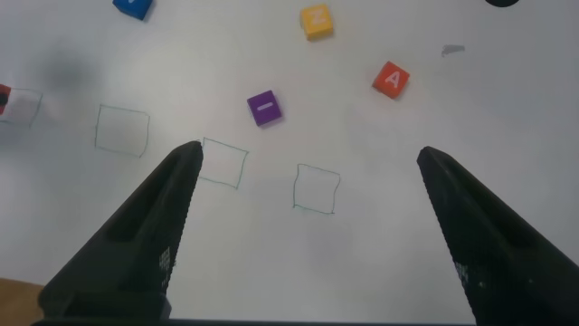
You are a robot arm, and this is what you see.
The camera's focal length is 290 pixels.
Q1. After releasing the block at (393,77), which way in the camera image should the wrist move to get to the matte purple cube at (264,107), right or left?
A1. left

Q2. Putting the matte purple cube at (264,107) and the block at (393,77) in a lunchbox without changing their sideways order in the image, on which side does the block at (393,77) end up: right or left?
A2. right

